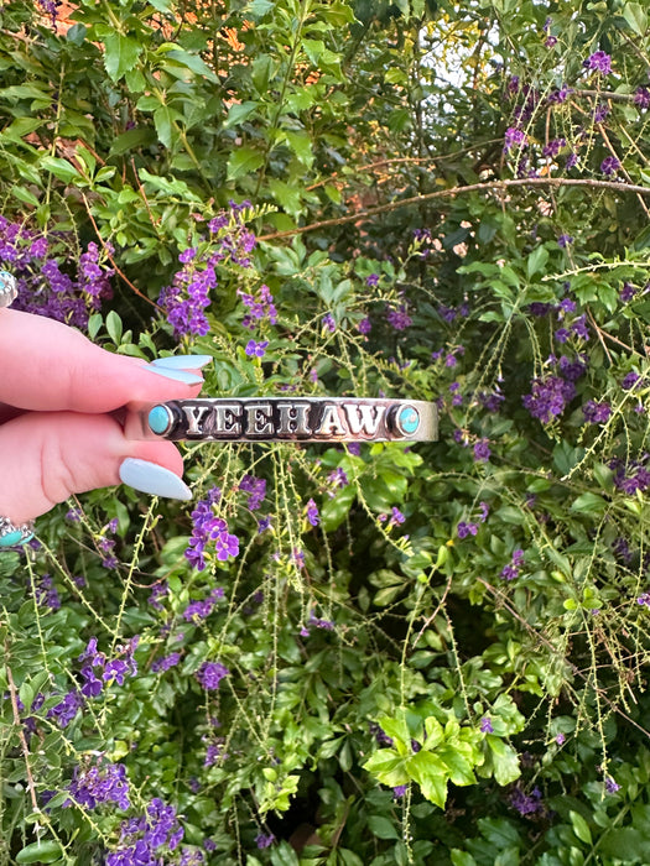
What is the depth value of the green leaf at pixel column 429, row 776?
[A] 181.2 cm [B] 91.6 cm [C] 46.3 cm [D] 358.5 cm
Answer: [C]
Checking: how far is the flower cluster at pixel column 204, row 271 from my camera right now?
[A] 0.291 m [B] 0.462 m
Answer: [B]
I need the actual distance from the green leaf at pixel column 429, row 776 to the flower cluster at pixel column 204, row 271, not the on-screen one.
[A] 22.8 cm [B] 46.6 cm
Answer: [A]
